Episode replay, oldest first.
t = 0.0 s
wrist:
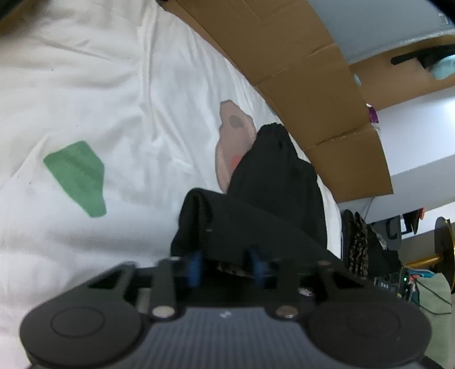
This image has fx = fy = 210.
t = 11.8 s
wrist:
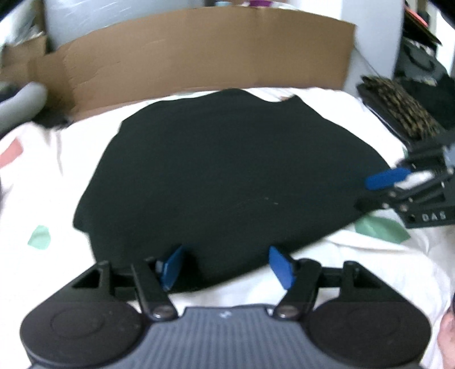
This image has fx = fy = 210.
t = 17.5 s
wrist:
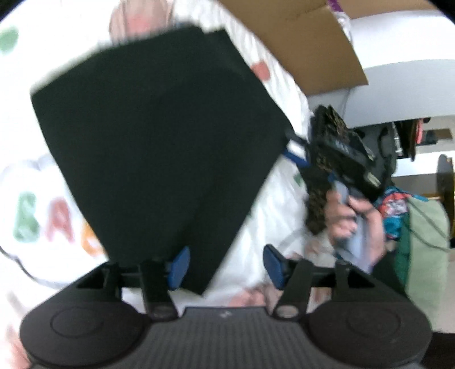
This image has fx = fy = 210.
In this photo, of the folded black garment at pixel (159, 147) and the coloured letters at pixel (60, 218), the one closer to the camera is the coloured letters.
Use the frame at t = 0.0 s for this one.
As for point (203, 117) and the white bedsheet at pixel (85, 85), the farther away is point (203, 117).
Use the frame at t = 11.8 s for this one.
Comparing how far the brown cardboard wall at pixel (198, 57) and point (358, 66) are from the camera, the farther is the brown cardboard wall at pixel (198, 57).
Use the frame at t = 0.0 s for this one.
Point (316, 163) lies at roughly 20 inches from the camera.
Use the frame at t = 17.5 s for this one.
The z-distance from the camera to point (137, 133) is 8 inches.
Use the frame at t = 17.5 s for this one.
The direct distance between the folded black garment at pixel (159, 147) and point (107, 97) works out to 3 inches.
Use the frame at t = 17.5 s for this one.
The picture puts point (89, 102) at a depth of 6 inches.
